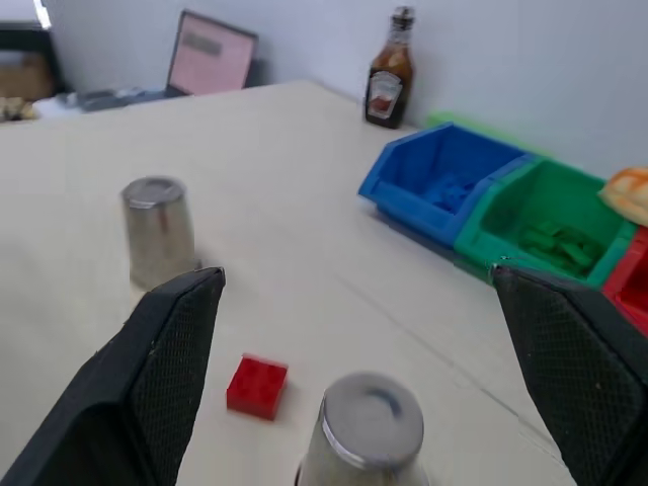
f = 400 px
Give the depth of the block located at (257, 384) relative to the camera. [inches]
It's roughly 10.0 in from the lens.

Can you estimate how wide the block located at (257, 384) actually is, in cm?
Best guess: 3.2 cm.

